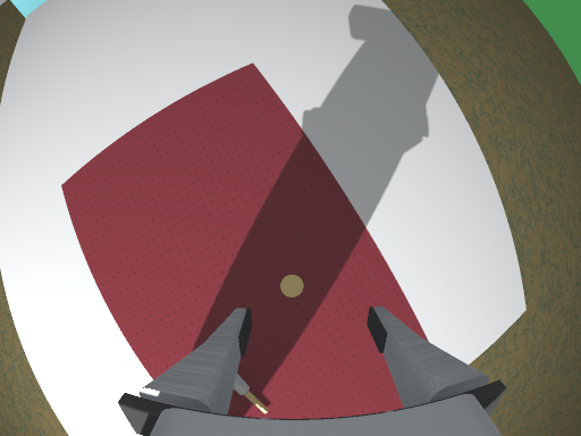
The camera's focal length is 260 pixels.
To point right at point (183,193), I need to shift 13 centimetres to the left and 5 centimetres up.
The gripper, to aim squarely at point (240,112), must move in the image up.
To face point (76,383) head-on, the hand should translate 32 centimetres to the left and 19 centimetres down.
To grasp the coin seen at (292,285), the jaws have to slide left.
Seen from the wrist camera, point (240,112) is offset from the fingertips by 7 centimetres to the left.
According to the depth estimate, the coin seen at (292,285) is 27 centimetres from the camera.
